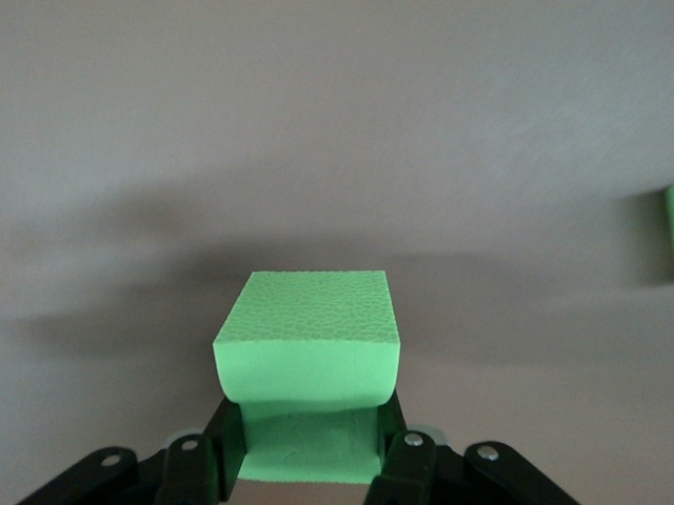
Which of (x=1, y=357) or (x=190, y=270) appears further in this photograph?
(x=1, y=357)

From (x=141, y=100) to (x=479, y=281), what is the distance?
0.264 metres

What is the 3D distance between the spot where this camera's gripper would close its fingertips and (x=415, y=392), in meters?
0.143

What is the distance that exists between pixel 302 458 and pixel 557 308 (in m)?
0.200

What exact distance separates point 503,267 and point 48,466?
40.0cm

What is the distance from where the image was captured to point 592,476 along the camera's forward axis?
27.5 cm

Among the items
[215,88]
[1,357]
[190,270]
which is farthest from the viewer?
[1,357]

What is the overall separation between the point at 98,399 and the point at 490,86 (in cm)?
37.1

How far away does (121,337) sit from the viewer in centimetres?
31.4

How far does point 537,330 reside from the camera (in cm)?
26.7

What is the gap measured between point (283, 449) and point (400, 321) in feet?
0.505

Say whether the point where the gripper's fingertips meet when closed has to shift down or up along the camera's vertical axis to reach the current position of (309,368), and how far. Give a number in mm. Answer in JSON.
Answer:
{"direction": "up", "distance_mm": 23}

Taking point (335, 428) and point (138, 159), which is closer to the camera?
point (335, 428)

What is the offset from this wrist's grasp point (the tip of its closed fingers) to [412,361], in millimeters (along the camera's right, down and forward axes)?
(61, 15, 119)

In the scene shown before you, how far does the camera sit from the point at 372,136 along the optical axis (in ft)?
0.873

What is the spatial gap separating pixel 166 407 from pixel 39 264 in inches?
5.92

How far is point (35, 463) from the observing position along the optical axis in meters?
0.344

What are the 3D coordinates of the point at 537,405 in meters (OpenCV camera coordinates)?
(0.134, 0.103, 0.274)

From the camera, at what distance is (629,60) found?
0.783 ft

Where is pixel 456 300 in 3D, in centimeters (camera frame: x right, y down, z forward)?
(7.8, 3.1, 27.2)

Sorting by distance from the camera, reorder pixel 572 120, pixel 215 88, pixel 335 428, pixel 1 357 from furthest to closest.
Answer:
1. pixel 1 357
2. pixel 215 88
3. pixel 572 120
4. pixel 335 428

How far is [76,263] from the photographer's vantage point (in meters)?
0.311

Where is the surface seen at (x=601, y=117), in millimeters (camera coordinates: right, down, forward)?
(159, -83, 244)

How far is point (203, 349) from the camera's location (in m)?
0.304

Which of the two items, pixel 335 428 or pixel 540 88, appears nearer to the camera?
pixel 335 428

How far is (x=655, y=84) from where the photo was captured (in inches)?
9.38

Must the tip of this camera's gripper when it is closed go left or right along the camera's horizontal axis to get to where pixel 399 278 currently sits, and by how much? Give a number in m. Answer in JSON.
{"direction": "right", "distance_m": 0.051}
